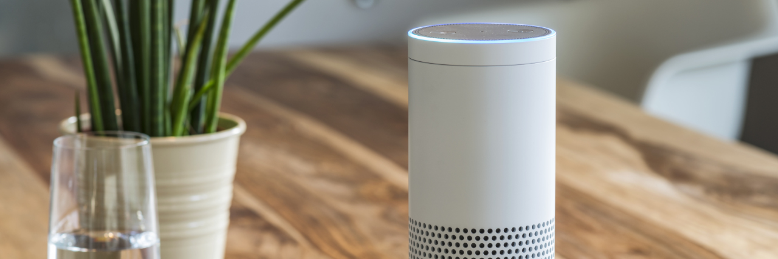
who is bigger, the speaker top panel at x=481, y=43 or the ribbed pot rim at x=174, y=139?
The ribbed pot rim wins.
Next: overall length of the blue light ring at x=471, y=41.
I'd put the blue light ring at x=471, y=41 at 8.3 cm.
